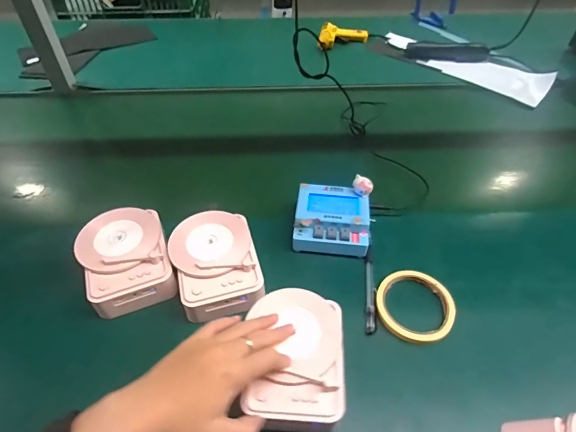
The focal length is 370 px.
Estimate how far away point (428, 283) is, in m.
0.457
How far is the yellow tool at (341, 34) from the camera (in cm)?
100.1
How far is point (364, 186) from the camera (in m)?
0.528
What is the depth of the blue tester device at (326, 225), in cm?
53.5
